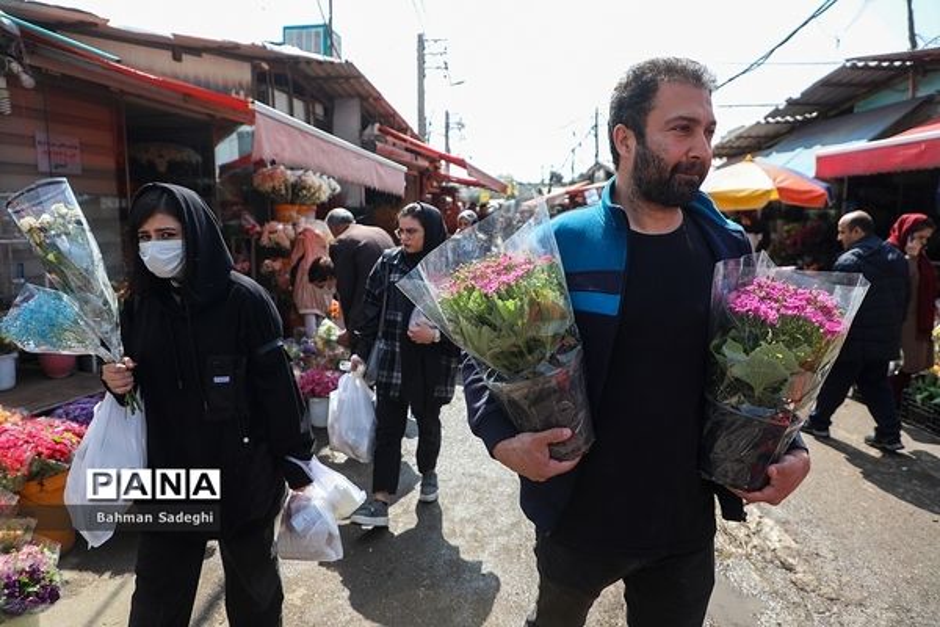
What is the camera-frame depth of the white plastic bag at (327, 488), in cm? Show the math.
Opposite edges: (291, 457), (342, 520)
True size across the line of sight ~ 32.0 cm
Apparent size = sqrt((342 - 291)**2 + (520 - 457)**2) = 81 px
Focal length ~ 600 px
Distance = focal length * true size / apparent size = 600 * 32.0 / 81 = 237.0 cm
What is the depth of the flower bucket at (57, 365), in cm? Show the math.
Opposite edges: (39, 363), (76, 363)
True size across the line of sight ~ 28.0 cm
Apparent size = 76 - 39 = 37 px
Distance = focal length * true size / apparent size = 600 * 28.0 / 37 = 454.1 cm
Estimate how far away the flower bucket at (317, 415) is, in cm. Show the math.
Opposite edges: (318, 397), (318, 428)
True size across the line of sight ~ 27.2 cm
Apparent size = 428 - 397 = 31 px
Distance = focal length * true size / apparent size = 600 * 27.2 / 31 = 526.5 cm
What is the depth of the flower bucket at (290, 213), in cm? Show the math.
Opposite edges: (274, 213), (303, 213)
True size across the line of sight ~ 35.8 cm
Apparent size = 303 - 274 = 29 px
Distance = focal length * true size / apparent size = 600 * 35.8 / 29 = 740.7 cm
